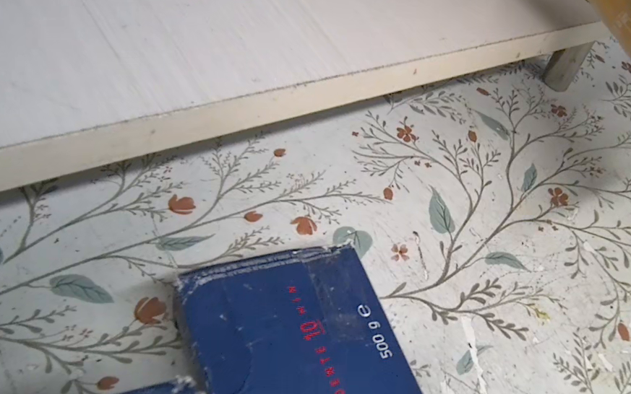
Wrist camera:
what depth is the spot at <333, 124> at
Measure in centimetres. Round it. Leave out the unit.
30

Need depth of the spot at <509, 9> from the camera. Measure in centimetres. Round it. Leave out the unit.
29

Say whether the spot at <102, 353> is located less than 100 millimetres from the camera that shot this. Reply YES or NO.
NO.

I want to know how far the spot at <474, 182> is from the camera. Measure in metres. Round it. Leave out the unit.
0.29

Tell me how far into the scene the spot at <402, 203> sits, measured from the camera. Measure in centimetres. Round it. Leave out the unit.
27

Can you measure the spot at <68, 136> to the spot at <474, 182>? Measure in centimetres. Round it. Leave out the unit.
20

